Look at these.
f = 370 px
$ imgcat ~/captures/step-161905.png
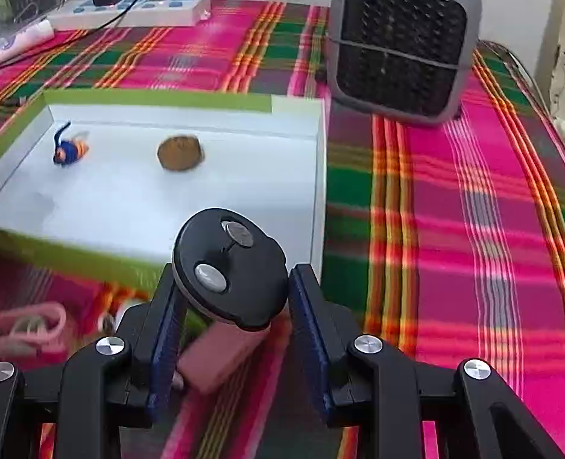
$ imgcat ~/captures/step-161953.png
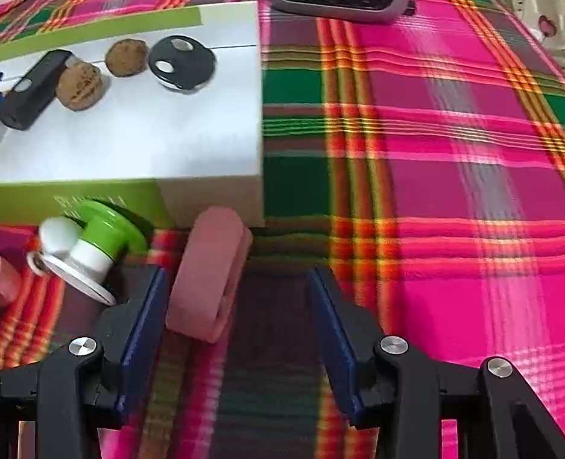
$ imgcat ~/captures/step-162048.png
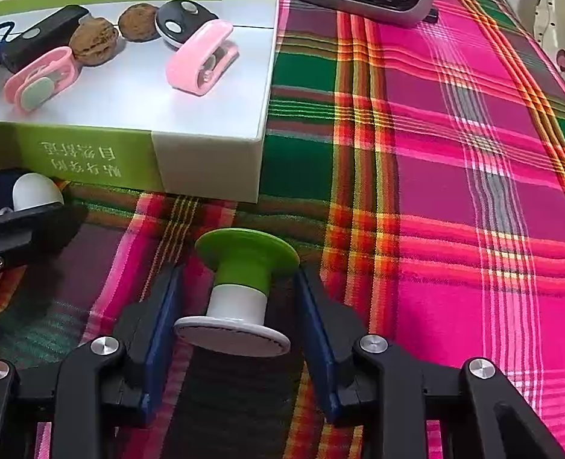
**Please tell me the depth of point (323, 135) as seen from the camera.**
Relative to the camera, point (323, 135) sits at a depth of 17.2 cm.

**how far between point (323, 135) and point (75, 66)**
The Euclidean distance from point (323, 135) to point (75, 66) measures 15.0 cm.

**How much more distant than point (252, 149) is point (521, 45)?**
How much farther point (521, 45) is than point (252, 149) from the camera: 14.8 cm.

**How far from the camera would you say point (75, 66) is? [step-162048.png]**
Seen from the camera, point (75, 66) lies at a depth of 17.9 cm.

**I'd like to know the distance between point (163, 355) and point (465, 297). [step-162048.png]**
Measured in 3D, the distance from point (163, 355) to point (465, 297) is 11.3 cm.

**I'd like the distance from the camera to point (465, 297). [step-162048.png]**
Point (465, 297) sits 13.4 cm from the camera.

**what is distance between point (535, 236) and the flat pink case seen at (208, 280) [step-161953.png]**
Point (535, 236) and the flat pink case seen at (208, 280) sit about 15.6 cm from each other.

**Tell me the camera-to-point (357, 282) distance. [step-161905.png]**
Point (357, 282) lies at roughly 20.4 cm from the camera.

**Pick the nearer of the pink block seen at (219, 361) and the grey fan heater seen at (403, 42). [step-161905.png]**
Of the two, the pink block seen at (219, 361) and the grey fan heater seen at (403, 42), the one nearest the camera is the pink block.

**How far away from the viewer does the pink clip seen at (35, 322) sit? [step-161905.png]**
In camera coordinates, the pink clip seen at (35, 322) has a depth of 16.0 cm.

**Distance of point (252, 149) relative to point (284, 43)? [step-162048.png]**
The distance of point (284, 43) from point (252, 149) is about 13.0 cm.

